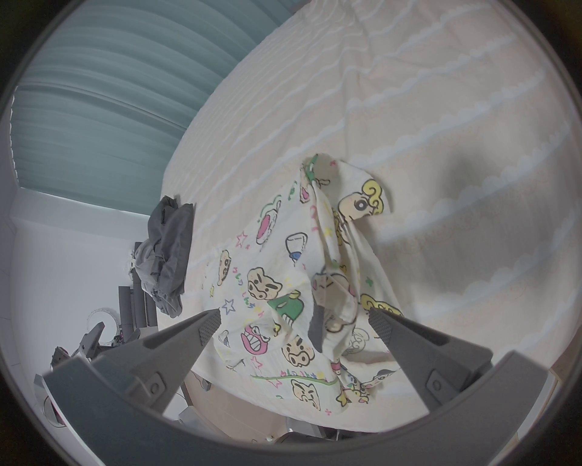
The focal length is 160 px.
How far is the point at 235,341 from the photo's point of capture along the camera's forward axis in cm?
18.7

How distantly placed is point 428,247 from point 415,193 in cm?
5.1

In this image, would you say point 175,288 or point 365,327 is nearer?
point 365,327

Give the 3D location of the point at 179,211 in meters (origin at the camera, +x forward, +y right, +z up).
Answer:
(0.408, -0.331, 0.063)

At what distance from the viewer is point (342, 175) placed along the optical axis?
0.147 metres

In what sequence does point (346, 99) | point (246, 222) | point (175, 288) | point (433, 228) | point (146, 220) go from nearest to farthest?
point (433, 228) < point (346, 99) < point (246, 222) < point (175, 288) < point (146, 220)

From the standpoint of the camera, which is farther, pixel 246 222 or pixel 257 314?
pixel 246 222

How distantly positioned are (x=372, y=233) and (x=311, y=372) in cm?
15.4

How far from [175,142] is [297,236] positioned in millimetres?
1799

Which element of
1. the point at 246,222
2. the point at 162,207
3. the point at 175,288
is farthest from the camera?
the point at 162,207

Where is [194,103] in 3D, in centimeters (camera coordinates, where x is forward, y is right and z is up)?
(96.3, -81.1, 109.4)

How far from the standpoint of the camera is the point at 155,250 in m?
0.466

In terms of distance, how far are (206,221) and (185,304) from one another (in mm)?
286

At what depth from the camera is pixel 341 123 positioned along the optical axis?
0.173 m

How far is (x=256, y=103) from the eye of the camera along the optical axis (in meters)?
0.322

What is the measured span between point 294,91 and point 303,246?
30.3cm

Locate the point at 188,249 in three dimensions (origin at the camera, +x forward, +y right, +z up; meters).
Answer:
(0.408, -0.296, -0.049)

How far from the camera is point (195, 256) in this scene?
377mm

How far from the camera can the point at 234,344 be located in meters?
0.187

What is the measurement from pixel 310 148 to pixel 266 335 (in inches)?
9.62

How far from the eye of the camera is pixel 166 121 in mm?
977

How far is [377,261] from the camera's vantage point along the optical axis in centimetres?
11.0

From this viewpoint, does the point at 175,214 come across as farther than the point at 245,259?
Yes
